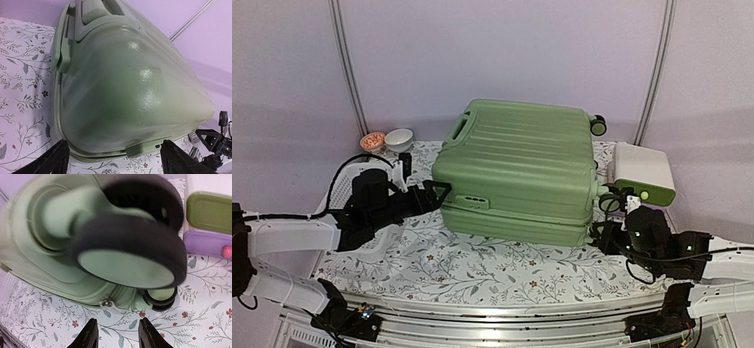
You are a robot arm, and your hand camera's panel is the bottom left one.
depth to the blurred wheel at pixel (127, 246) = 3.9 centimetres.
measured depth of the point at (213, 274) = 20.1 centimetres.
lens-to-point at (43, 311) distance = 29.7 centimetres.
the point at (208, 210) vs the point at (194, 245) nearer = The point at (208, 210).
depth order the point at (94, 285) vs the point at (55, 323) - farther = The point at (55, 323).
distance from the point at (201, 292) to the blurred wheel at pixel (127, 246) = 23.3 centimetres.
the point at (201, 292) camera distance = 19.5 centimetres.
